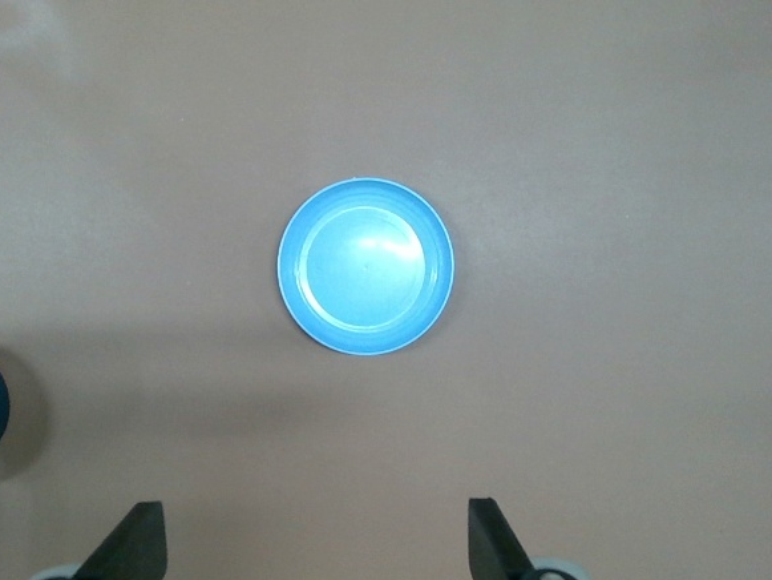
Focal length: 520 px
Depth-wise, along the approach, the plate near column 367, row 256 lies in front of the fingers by 43.7cm.
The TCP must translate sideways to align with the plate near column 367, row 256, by 3.3cm right.
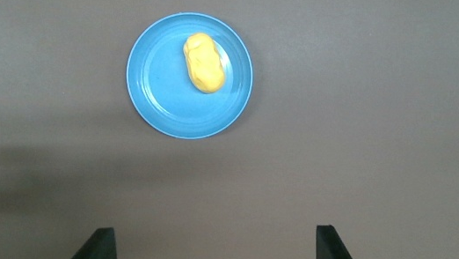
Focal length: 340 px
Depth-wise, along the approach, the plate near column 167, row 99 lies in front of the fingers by 39.3cm.
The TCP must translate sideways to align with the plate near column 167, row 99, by 10.0cm left.
